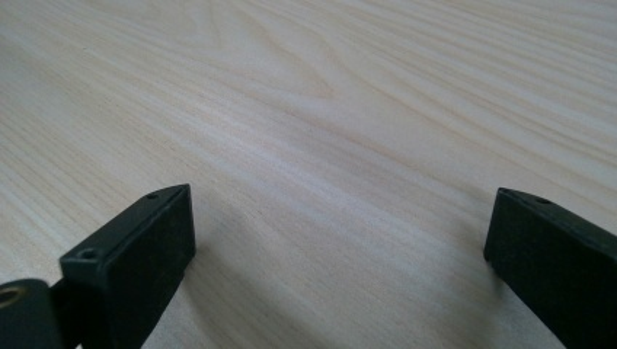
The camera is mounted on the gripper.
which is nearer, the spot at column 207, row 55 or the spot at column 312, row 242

spot at column 312, row 242

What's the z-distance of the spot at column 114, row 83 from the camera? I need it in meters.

0.131

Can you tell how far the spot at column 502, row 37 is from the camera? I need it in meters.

0.143

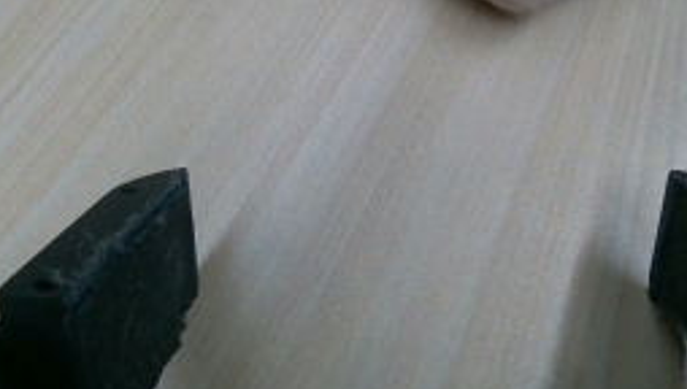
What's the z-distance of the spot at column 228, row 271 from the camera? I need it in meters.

0.110

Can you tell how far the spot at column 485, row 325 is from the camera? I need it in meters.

0.104

